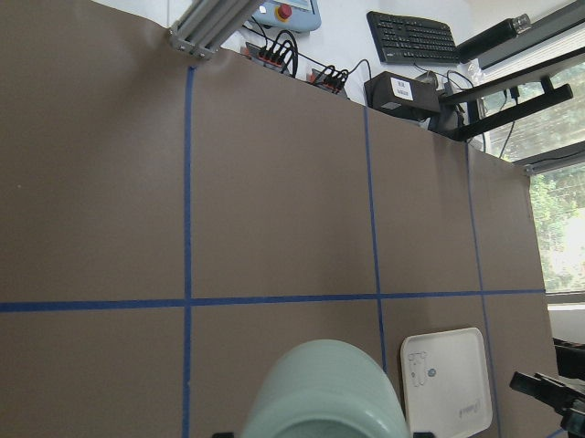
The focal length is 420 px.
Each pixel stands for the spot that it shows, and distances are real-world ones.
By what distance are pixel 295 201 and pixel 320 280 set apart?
147 mm

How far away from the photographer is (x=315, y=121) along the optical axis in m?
0.82

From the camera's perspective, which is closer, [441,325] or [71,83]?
[71,83]

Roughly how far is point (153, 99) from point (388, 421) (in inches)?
21.83

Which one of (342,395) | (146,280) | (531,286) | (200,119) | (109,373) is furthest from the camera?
(531,286)

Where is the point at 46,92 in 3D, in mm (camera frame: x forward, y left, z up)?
(506, 295, 154)

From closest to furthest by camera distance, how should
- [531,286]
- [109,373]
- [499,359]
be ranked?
[109,373] → [499,359] → [531,286]

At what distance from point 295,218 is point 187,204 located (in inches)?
8.04

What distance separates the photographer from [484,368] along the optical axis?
41.66 inches

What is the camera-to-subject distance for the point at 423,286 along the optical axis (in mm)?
959

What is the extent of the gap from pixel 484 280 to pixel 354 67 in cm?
67.4

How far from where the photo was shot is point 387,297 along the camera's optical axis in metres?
0.87

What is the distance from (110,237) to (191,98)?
247mm

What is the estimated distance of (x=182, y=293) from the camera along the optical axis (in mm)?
575

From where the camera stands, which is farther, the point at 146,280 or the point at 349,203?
the point at 349,203

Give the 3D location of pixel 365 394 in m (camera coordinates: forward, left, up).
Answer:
(0.155, -0.027, -0.064)

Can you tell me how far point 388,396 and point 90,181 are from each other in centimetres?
46.9

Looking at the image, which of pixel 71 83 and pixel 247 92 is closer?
pixel 71 83

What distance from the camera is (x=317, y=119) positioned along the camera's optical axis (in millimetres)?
819

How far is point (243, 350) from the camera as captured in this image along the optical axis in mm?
623

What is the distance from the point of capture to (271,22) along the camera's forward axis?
3.050 feet

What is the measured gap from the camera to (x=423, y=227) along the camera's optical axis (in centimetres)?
100.2

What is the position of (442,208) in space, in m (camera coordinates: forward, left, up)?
(1.074, -0.380, 0.031)
